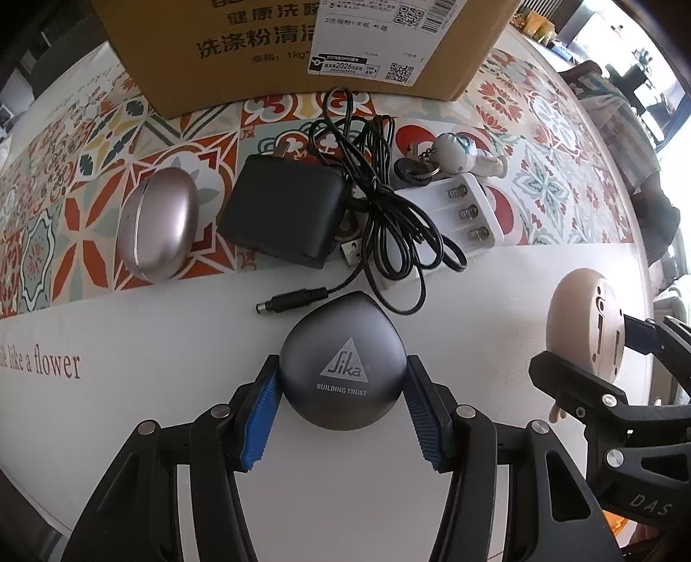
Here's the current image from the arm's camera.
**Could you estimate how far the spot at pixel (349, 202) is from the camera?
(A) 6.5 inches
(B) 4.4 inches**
B

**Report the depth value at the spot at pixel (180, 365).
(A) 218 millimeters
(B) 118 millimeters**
B

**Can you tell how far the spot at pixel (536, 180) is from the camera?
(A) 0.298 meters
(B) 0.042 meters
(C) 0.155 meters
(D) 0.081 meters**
C

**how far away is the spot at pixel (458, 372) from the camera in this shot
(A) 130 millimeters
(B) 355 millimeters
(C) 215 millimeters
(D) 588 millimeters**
A

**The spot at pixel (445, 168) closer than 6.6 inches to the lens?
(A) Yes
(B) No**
A

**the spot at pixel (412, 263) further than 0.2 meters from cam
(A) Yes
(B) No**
B

